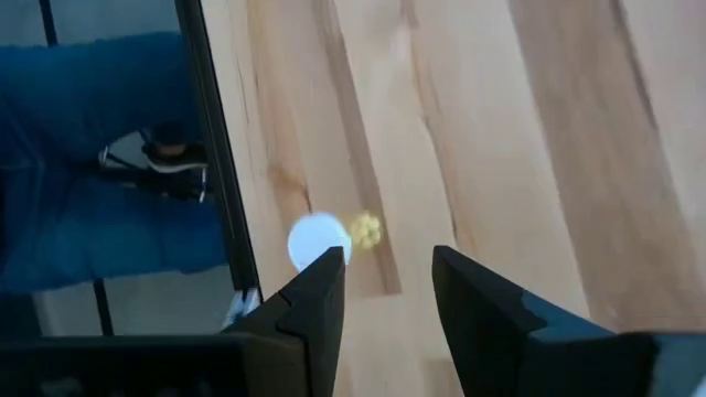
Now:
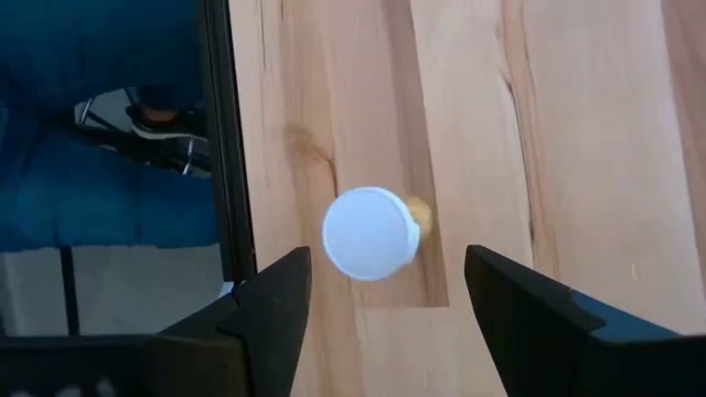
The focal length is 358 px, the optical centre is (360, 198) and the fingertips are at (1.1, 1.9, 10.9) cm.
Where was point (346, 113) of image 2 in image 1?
[312, 152]
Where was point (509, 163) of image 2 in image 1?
[433, 182]
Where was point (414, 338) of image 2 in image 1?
[380, 320]
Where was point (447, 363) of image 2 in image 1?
[406, 338]
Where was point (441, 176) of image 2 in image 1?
[386, 196]
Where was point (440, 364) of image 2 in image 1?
[401, 339]
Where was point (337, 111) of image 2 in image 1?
[305, 152]
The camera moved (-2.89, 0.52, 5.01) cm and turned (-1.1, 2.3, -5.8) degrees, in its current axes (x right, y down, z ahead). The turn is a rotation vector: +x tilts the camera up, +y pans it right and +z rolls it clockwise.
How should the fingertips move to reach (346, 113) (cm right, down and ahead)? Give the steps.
Same point in image 1: (312, 152)
Lens distortion: small
With the camera's turn undone = (312, 152) rotated by (1.1, -2.3, 5.8) degrees = (302, 139)
Shift in x = 302 - 346 = -44 px
Pixels from centre = 302 - 360 = -58 px
Depth = (focal length * move right - pixels from centre * move ahead) / shift = (358 * (-2.89) - (-58) * 5.01) / (-44) = (-1034.62 - (-290.58)) / (-44) = -744.04 / (-44) = 16.9 cm
Right of the camera = (x - centre x) * depth / focal length = (346 - 360) * 16.9 / 358 = -0.7 cm
Down from the camera = (y - centre y) * depth / focal length = (113 - 198) * 16.9 / 358 = -4.0 cm
From the fingertips = (right, down, depth) - fingertips = (-0.7, -4.0, 16.9) - (1.1, 1.9, 10.9) = (-1.8, -5.9, 6.0) cm
Is that point where the fingertips would close? no
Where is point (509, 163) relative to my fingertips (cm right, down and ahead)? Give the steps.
Same point in image 1: (433, 182)
Lens distortion: small
With the camera's turn undone = (433, 182) rotated by (1.1, -2.3, 5.8) degrees = (420, 182)
Shift in x = 420 - 509 = -89 px
Pixels from centre = 420 - 360 = 60 px
Depth = (focal length * move right - pixels from centre * move ahead) / shift = (358 * (-2.89) - 60 * 5.01) / (-89) = (-1034.62 - 300.6) / (-89) = -1335.22 / (-89) = 15.0 cm
Right of the camera = (x - centre x) * depth / focal length = (509 - 360) * 15.0 / 358 = 6.2 cm
Down from the camera = (y - centre y) * depth / focal length = (163 - 198) * 15.0 / 358 = -1.5 cm
From the fingertips = (right, down, depth) - fingertips = (6.2, -1.5, 15.0) - (1.1, 1.9, 10.9) = (5.1, -3.4, 4.1) cm
Is that point where the fingertips would close? no
